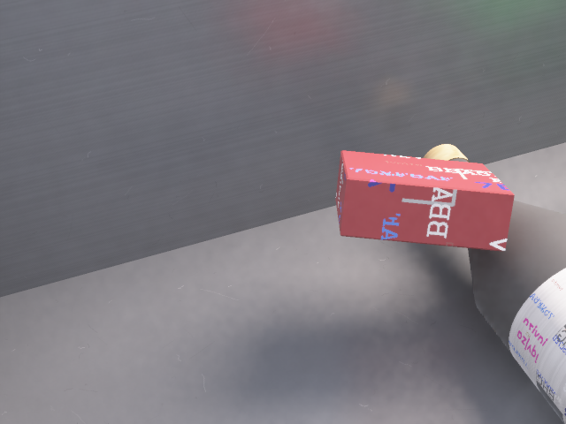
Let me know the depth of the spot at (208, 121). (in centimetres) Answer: About 49.8 cm
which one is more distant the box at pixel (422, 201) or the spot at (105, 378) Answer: The spot at (105, 378)
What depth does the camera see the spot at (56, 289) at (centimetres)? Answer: About 52.5 cm
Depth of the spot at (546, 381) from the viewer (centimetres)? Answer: About 38.5 cm
